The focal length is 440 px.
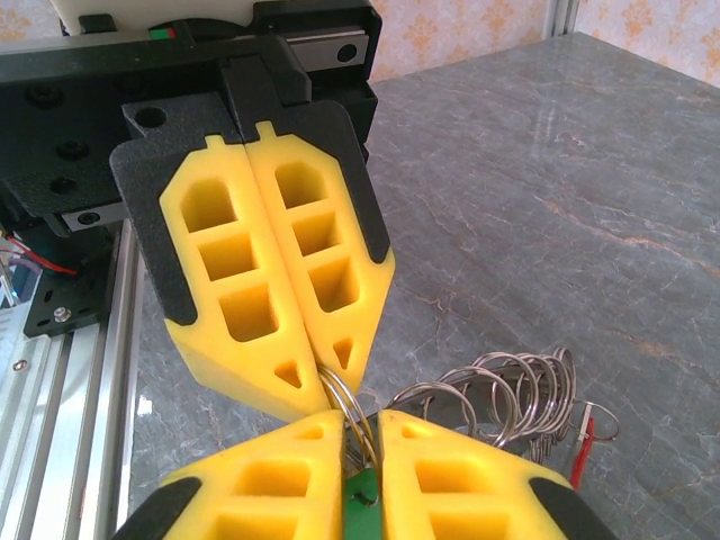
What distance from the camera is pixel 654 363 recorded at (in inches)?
11.52

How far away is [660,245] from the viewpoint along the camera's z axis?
36.7 centimetres

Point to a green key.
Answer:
(362, 493)

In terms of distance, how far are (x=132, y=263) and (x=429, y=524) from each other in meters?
0.447

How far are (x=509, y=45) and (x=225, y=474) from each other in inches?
34.45

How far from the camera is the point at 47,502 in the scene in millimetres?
279

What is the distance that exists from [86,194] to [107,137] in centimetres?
2.0

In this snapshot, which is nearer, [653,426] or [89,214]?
[89,214]

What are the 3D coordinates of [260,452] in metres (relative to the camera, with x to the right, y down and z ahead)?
(-0.017, 0.031, 0.072)

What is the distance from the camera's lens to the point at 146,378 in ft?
1.100

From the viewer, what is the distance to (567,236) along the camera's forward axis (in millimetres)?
388

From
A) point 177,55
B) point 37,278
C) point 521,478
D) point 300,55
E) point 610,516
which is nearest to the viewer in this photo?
point 521,478

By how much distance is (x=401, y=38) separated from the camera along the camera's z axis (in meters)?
0.714

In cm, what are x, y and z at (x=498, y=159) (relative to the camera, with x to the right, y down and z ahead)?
(14.9, -11.9, 48.7)

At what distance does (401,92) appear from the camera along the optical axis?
64.2 cm

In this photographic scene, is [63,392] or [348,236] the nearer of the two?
[348,236]

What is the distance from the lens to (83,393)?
1.097 feet

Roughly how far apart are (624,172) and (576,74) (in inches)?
9.82
